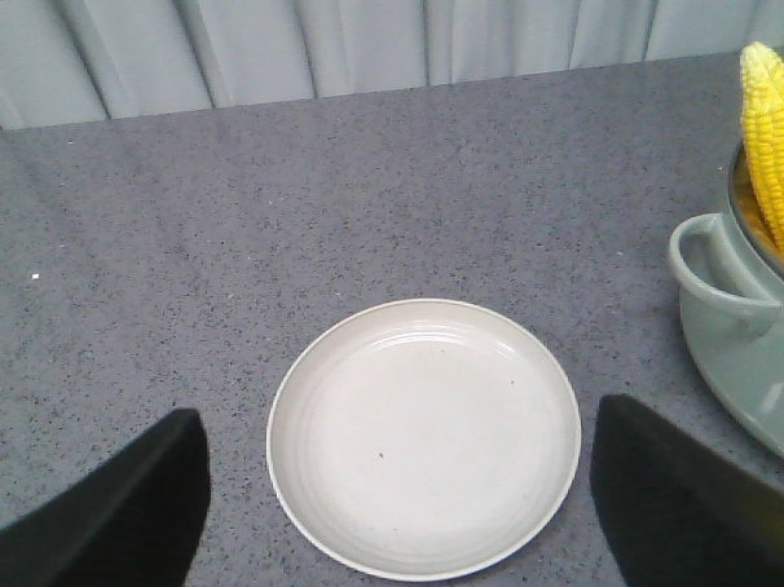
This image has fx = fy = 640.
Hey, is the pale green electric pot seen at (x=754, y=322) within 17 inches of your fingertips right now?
yes
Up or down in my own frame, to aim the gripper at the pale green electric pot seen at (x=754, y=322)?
down
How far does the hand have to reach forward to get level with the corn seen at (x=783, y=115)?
roughly 9.4 inches
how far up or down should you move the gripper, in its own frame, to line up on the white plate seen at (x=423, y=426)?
down 6.6 inches
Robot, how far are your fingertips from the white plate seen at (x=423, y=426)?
roughly 11.9 inches
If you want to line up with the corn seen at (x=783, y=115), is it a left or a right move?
right
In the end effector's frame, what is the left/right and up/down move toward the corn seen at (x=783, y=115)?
right 7.9 inches, up 1.2 inches
